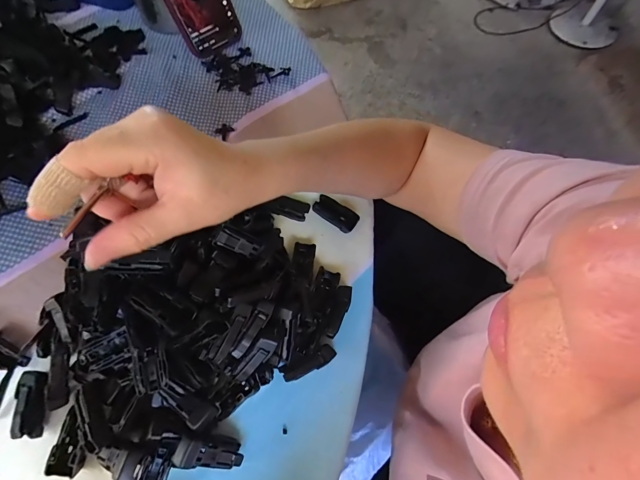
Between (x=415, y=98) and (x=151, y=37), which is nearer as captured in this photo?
(x=151, y=37)

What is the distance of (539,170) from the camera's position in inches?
9.61

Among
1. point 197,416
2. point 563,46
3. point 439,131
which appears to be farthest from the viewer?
point 563,46

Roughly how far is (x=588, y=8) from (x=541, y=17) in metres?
0.225

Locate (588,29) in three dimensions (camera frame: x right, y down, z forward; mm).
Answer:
(1445, -1135, 1751)

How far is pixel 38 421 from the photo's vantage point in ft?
0.807

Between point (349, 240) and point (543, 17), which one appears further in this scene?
point (543, 17)

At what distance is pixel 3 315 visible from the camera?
286 millimetres

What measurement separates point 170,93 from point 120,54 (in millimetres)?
94

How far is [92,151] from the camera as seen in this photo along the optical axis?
156 millimetres

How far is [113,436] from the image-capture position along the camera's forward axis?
24.0cm

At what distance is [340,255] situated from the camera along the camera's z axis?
322 millimetres

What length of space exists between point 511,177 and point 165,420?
0.320 m

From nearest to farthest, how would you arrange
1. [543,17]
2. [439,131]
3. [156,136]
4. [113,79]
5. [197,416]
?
[156,136] < [197,416] < [439,131] < [113,79] < [543,17]

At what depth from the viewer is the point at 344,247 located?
324mm

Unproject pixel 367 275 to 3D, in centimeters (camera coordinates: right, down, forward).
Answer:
(4.6, 3.5, 31.5)

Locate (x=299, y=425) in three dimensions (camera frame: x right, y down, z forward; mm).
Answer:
(-16, 149, 261)

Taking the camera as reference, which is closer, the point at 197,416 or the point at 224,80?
the point at 197,416

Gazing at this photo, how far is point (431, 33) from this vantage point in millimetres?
1904

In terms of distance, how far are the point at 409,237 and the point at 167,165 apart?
25.2 centimetres

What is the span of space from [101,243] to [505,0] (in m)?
2.552

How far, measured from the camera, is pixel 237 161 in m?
0.201

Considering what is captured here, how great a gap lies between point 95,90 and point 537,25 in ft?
7.855
